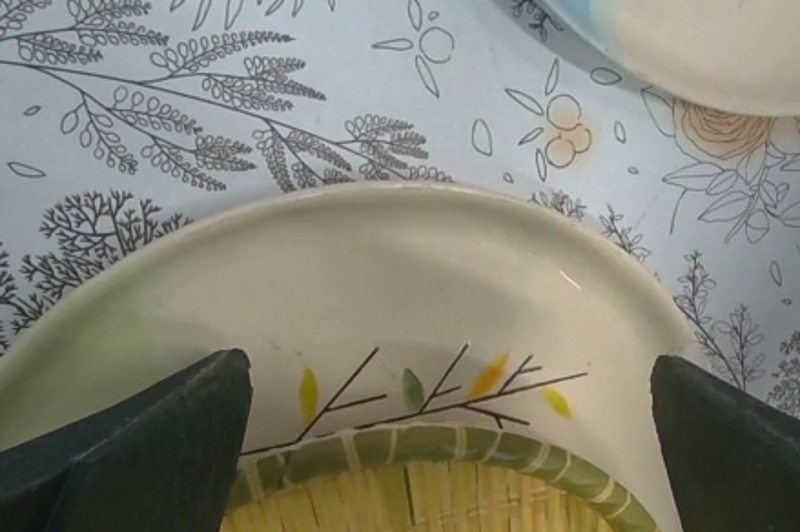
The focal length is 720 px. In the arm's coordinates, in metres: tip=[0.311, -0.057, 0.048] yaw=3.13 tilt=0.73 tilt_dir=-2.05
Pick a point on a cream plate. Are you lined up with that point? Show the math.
Cream plate: pixel (374, 316)
Spot straight below the gripper: (412, 337)
Gap right in the image ≈ -0.009 m
Gap up in the image ≈ 0.007 m
Image right, in the arm's axes = (cos(yaw), sin(yaw)) = (cos(3.13), sin(3.13)) = (-1.000, 0.012)
Image up, in the arm's axes = (-sin(yaw), cos(yaw)) = (-0.012, -1.000)
Move = gap right * image right + gap up * image up = -0.009 * (-1.000, 0.012) + 0.007 * (-0.012, -1.000) = (0.009, -0.007) m
New position = tip + move = (0.311, -0.057) + (0.009, -0.007) = (0.320, -0.064) m
Distance to move = sqrt(0.009^2 + (-0.007)^2) = 0.011 m
Lined up (within 0.02 m)? 0.011 < 0.02, so yes
